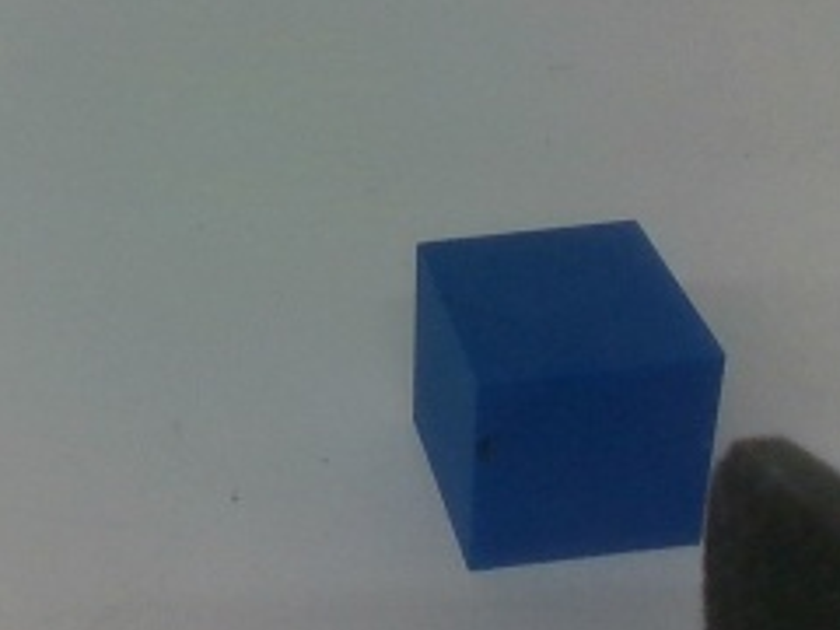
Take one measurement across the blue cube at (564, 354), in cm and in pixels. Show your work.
Actual size ≈ 6.8 cm
Edge pixels: (552, 233), (586, 553)
Apparent size = √((586 − 552)² + (553 − 233)²) = 322 px
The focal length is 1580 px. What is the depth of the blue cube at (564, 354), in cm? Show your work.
Distance from the camera = focal length × actual size / apparent size = 1580 × 6.8 / 322 = 33.4 cm
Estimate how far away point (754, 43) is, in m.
0.539
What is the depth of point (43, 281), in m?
0.438
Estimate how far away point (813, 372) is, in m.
0.385
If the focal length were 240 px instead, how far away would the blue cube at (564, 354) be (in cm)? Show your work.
Distance from the camera = focal length × actual size / apparent size = 240 × 6.8 / 322 = 5.1 cm
